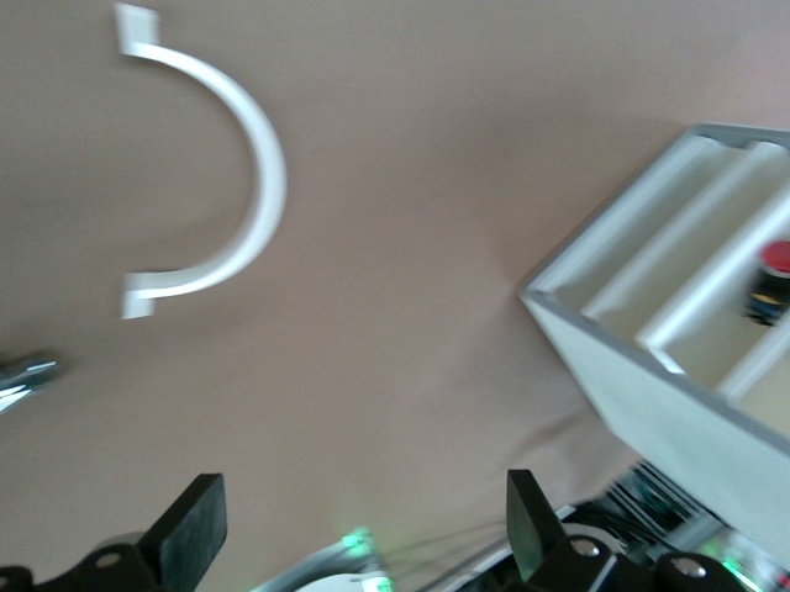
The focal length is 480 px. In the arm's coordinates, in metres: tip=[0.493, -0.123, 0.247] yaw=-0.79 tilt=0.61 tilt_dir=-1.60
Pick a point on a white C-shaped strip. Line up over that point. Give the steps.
White C-shaped strip: at (138, 33)
Where the gripper would land: (240, 240)
Gap right in the picture ≈ -0.035 m
Gap up in the picture ≈ 0.137 m
Picture right, in the arm's axes = (cos(yaw), sin(yaw)) = (cos(-0.79), sin(-0.79)) = (0.704, -0.710)
Picture up, in the arm's axes = (-sin(yaw), cos(yaw)) = (0.710, 0.704)
Move = gap right × picture right + gap up × picture up = -0.035 × (0.704, -0.710) + 0.137 × (0.710, 0.704) = (0.073, 0.121) m
Goal = tip + move = (0.493, -0.123) + (0.073, 0.121) = (0.566, -0.002) m
Distance to move = √(0.073² + 0.121²) = 0.141 m
Lined up before the move (within 0.02 m)? 0.141 ≥ 0.02, so no
